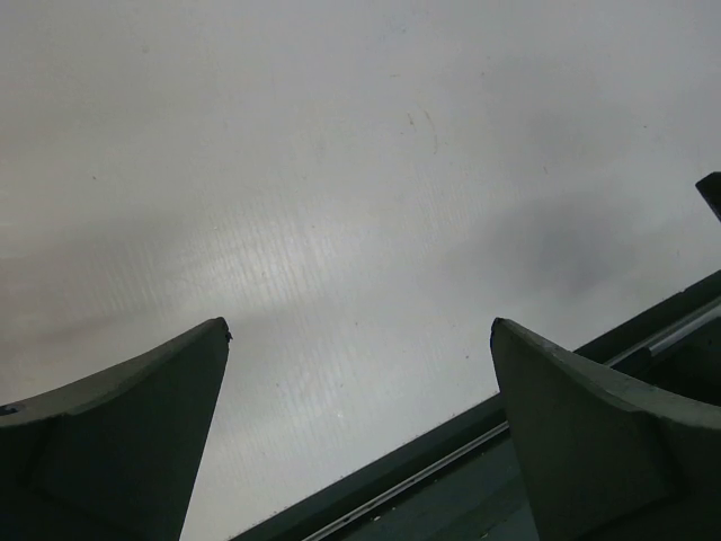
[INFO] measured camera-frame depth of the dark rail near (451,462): 35.2cm
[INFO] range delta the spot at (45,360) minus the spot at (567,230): -14.3cm
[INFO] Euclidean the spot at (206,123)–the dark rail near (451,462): 30.3cm
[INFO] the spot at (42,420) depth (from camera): 6.7cm
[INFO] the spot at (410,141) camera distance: 32.5cm
